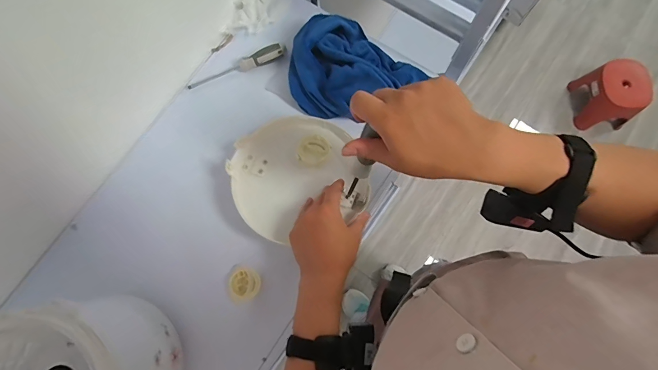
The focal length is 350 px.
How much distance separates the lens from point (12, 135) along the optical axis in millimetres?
548

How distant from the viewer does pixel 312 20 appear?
23.23 inches

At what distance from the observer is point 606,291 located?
23.6cm

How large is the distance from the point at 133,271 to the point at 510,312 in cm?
57.0

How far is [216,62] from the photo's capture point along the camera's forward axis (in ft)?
2.11

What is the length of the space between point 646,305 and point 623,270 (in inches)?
1.21

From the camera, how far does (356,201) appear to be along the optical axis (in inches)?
21.67

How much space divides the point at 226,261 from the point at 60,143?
0.34 m

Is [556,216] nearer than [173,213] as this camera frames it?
Yes

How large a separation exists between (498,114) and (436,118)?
1.78m

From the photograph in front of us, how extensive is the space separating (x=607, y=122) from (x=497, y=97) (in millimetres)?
500

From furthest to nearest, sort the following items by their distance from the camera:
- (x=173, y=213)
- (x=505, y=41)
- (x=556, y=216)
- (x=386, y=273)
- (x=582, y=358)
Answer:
1. (x=505, y=41)
2. (x=386, y=273)
3. (x=173, y=213)
4. (x=556, y=216)
5. (x=582, y=358)

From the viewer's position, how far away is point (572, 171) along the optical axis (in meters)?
0.31

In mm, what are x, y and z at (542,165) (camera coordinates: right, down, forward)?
(192, -17, 313)

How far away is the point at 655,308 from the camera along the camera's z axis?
0.694ft

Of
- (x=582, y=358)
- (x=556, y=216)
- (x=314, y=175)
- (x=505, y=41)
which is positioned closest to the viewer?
(x=582, y=358)

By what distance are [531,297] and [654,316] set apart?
7.4 centimetres

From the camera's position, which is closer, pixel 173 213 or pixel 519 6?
pixel 173 213

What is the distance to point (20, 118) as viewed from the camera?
21.77 inches

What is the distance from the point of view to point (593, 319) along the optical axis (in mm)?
217

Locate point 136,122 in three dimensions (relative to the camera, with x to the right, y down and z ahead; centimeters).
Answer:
(-35.4, -11.5, 65.5)

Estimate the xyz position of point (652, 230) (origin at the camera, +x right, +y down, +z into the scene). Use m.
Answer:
(0.313, 0.044, 0.334)

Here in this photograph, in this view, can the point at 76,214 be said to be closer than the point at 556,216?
No
